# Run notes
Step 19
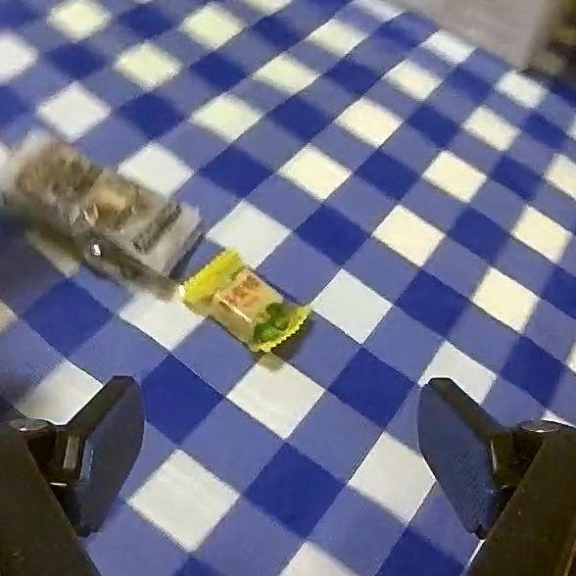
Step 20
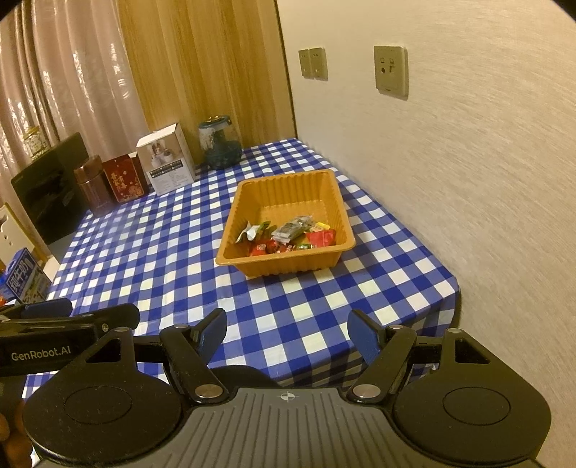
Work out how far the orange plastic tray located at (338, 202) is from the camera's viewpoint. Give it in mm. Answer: Roughly 474 mm from the viewpoint.
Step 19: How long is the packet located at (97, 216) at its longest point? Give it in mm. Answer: 85 mm, roughly.
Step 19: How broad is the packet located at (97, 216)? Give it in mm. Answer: Approximately 38 mm.
